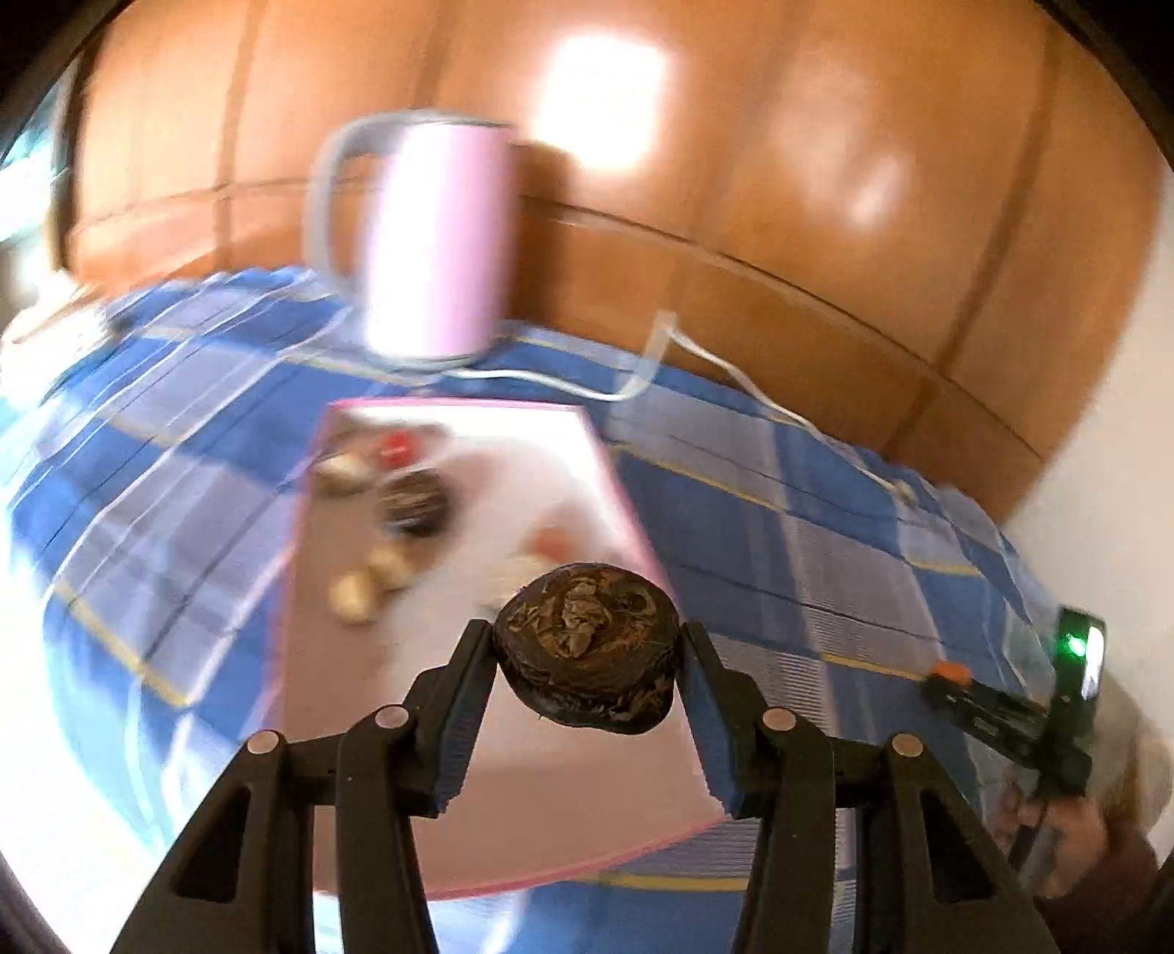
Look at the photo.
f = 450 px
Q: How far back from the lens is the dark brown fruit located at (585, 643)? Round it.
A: 10 centimetres
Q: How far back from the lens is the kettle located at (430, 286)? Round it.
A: 33 centimetres
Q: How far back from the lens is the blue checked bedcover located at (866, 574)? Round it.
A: 35 centimetres
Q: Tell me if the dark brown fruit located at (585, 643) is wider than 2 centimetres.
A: Yes
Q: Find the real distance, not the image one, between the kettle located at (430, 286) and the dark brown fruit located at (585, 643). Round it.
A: 35 centimetres
